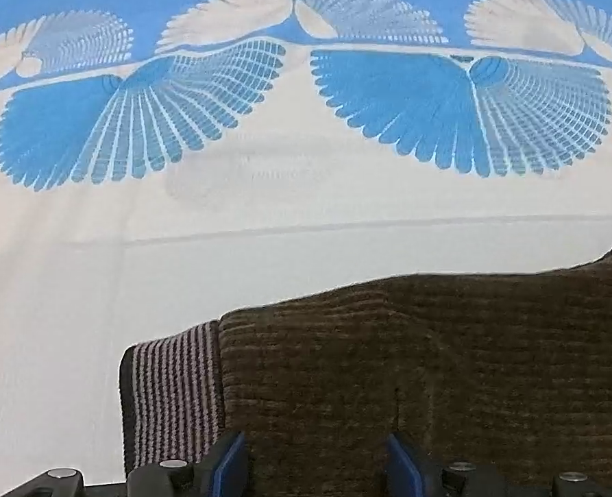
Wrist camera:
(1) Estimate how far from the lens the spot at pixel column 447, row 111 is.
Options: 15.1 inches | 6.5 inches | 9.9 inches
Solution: 15.1 inches
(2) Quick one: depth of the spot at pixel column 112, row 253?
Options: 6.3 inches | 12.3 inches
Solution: 12.3 inches
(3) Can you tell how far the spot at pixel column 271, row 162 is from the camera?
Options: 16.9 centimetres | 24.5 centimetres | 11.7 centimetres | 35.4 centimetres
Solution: 35.4 centimetres
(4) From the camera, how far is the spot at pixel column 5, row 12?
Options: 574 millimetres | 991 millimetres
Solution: 574 millimetres
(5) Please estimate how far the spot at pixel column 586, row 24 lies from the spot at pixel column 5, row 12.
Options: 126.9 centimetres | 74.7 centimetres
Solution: 74.7 centimetres
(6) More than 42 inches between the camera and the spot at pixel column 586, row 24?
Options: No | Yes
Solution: No
